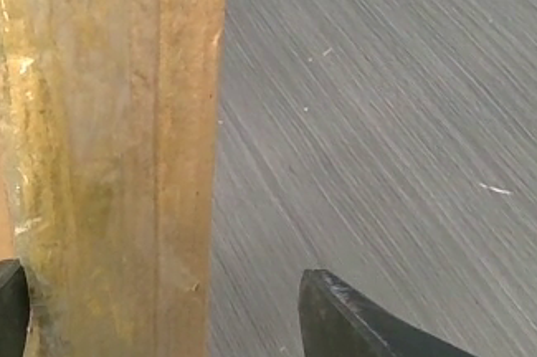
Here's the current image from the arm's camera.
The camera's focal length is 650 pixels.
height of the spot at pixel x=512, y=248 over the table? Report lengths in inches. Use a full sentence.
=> Relative to the table, the height of the spot at pixel x=512, y=248 is 0.0 inches.
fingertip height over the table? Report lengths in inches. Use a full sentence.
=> To bring its tips level with the table, the hand must descend 11.9 inches.
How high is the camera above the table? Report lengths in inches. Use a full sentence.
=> The lens's height over the table is 17.2 inches.
